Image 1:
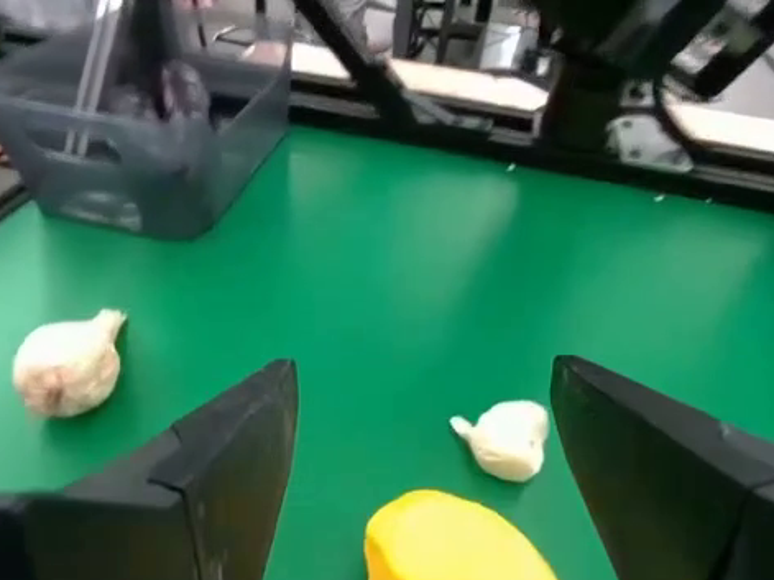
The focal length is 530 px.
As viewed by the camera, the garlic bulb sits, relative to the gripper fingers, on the right.
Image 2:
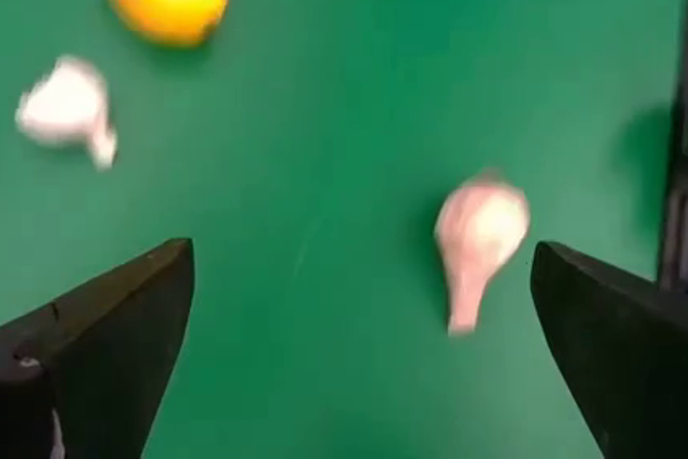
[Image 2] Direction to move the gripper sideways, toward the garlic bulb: right.
